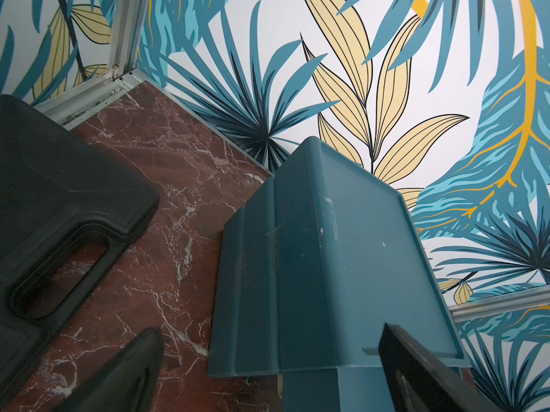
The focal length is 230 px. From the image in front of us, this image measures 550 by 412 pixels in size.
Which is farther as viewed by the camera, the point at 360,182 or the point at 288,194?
the point at 360,182

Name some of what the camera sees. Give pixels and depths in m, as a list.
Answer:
- flat black case (13,185): 0.208 m

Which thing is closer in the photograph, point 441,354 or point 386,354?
point 386,354

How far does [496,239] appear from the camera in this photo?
0.611 meters

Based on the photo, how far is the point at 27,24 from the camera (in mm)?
277

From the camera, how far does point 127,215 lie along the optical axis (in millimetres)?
256

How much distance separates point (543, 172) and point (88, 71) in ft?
2.992

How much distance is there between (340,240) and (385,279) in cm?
6.4

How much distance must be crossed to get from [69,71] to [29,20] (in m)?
0.113

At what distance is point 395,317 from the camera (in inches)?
7.83

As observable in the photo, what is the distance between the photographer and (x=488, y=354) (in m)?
0.730

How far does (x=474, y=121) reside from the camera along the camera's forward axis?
1.437 ft

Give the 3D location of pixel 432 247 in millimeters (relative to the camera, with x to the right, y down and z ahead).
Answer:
(455, 112, 672)

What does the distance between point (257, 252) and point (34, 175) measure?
232 mm

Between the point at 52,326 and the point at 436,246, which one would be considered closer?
the point at 52,326

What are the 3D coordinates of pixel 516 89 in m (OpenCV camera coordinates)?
(0.410, -0.185, 0.396)

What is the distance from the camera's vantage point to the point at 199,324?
12.13 inches

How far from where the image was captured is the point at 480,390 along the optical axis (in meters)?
0.704
